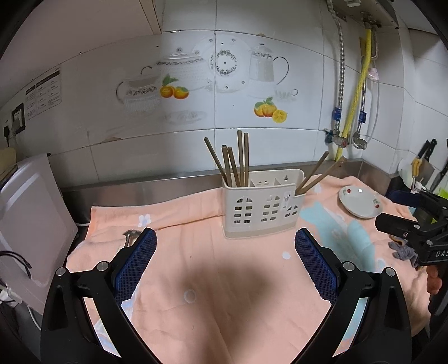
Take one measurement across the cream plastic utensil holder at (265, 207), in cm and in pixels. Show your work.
Actual size ≈ 15.1 cm
Edge pixels: (261, 171), (265, 234)
Size in pixels = √((265 − 261)² + (234 − 171)²) = 63 px
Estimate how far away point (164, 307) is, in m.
0.228
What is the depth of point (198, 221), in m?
0.438
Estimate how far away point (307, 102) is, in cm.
42.4
